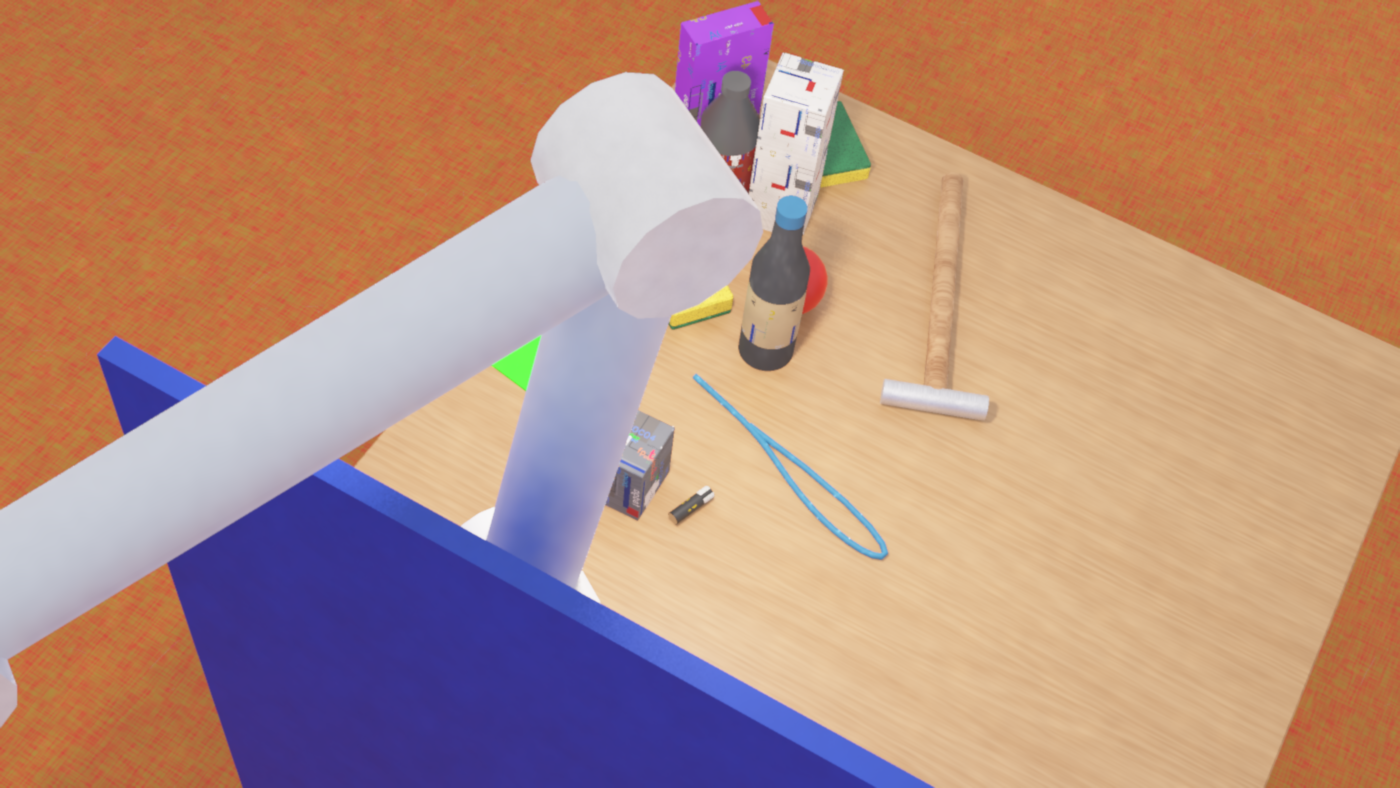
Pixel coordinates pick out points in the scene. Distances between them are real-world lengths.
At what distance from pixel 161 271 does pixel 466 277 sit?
5.850 feet

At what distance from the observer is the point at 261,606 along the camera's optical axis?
148.5 cm

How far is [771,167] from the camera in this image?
1.910 meters

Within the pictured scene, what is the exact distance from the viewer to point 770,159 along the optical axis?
1.901 m

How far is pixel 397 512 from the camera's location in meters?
1.224

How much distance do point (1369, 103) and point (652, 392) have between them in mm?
1908

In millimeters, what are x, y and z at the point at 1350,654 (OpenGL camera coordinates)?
(932, -373, -2537)

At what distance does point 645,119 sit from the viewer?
113.2 cm

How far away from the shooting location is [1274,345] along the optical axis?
1.957 m

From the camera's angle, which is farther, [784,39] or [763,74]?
[784,39]

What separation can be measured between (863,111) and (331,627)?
98.9cm

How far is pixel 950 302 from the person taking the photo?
6.316ft

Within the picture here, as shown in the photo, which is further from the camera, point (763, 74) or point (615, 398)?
point (763, 74)

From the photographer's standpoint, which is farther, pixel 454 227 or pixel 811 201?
pixel 454 227

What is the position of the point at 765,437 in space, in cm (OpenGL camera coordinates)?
(6.7, -4.5, -182.5)

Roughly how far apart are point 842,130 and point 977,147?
105.0 cm

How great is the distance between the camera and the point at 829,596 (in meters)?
1.731
